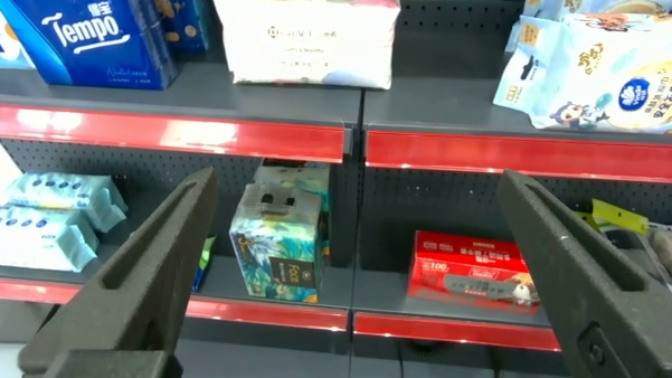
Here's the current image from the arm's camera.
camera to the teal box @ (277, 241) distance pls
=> 56.0 cm or so.
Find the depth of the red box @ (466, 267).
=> The red box @ (466, 267) sits about 62.0 cm away.
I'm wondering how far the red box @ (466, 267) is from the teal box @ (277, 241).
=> Around 31.9 cm.
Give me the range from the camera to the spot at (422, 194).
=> The depth is 75.5 cm.
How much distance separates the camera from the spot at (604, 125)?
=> 38.9 cm or so.
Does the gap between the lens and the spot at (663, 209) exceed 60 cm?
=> Yes
